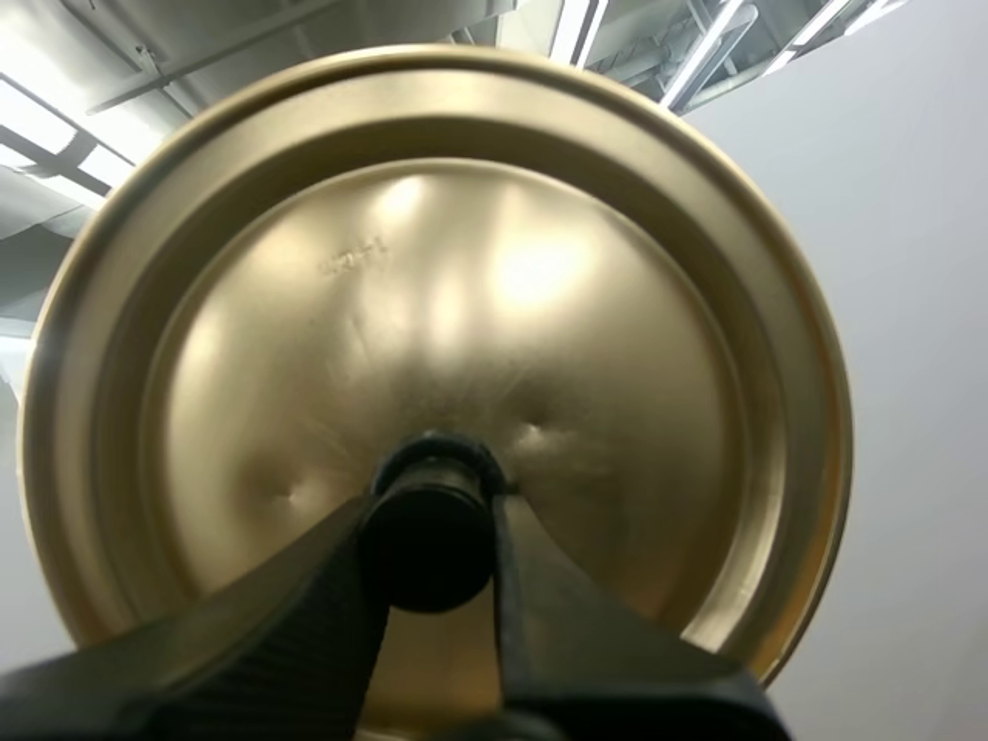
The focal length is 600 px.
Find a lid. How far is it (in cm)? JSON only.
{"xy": [399, 243], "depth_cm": 14.9}
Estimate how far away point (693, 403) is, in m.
0.153
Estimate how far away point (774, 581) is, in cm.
14.7
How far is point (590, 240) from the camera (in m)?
0.152
